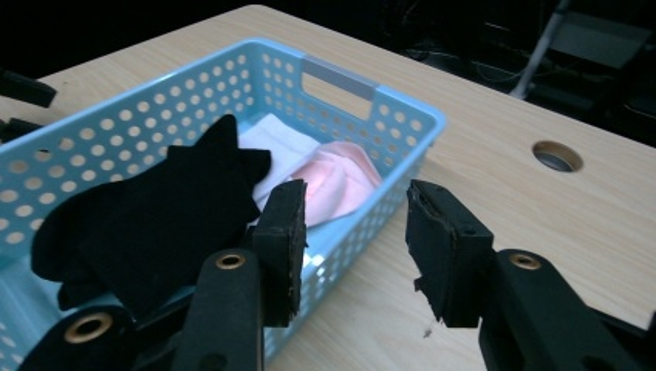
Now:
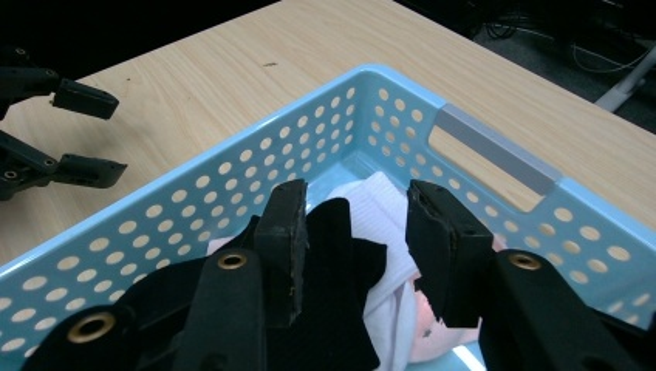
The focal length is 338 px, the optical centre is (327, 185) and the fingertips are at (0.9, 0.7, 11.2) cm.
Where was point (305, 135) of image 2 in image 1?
[209, 90]
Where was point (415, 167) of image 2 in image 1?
[299, 110]
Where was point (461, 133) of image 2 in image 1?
[318, 72]
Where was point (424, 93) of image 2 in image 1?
[291, 50]
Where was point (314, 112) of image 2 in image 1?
[213, 70]
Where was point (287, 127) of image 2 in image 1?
[191, 80]
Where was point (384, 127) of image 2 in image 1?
[273, 85]
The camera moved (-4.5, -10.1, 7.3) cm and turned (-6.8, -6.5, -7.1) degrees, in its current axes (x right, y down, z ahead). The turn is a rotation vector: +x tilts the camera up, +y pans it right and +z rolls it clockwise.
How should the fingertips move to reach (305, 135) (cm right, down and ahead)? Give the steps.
In image 1: (209, 90)
Lens distortion: small
Corrected for the turn = (209, 90) rotated by (6.8, 6.5, 7.1) degrees = (261, 37)
Disparity in y = 37 - 135 = -98 px
Pixels from centre = 37 - 185 = -148 px
Depth = (focal length · move down - pixels from centre · move ahead) / disparity = (338 · (-10.1) - (-148) · 7.3) / (-98) = (-3413.8 - (-1080.4)) / (-98) = -2333.4 / (-98) = 23.8 cm
Right of the camera = (x - centre x) · depth / focal length = (305 - 327) · 23.8 / 338 = -1.5 cm
Down from the camera = (y - centre y) · depth / focal length = (135 - 185) · 23.8 / 338 = -3.5 cm
From the fingertips = (right, down, depth) - fingertips = (-1.5, -3.5, 23.8) - (0.9, 0.7, 11.2) = (-2.4, -4.2, 12.6) cm
If I closed now, would that point be between the fingertips? no
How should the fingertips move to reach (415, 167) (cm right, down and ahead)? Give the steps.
In image 1: (299, 110)
Lens distortion: small
Corrected for the turn = (299, 110) rotated by (6.8, 6.5, 7.1) degrees = (349, 66)
Disparity in y = 66 - 167 = -101 px
Pixels from centre = 66 - 185 = -119 px
Depth = (focal length · move down - pixels from centre · move ahead) / disparity = (338 · (-10.1) - (-119) · 7.3) / (-101) = (-3413.8 - (-868.7)) / (-101) = -2545.1 / (-101) = 25.2 cm
Right of the camera = (x - centre x) · depth / focal length = (415 - 327) · 25.2 / 338 = 6.6 cm
Down from the camera = (y - centre y) · depth / focal length = (167 - 185) · 25.2 / 338 = -1.3 cm
From the fingertips = (right, down, depth) - fingertips = (6.6, -1.3, 25.2) - (0.9, 0.7, 11.2) = (5.7, -2.0, 14.0) cm
If I closed now, would that point be between the fingertips? no
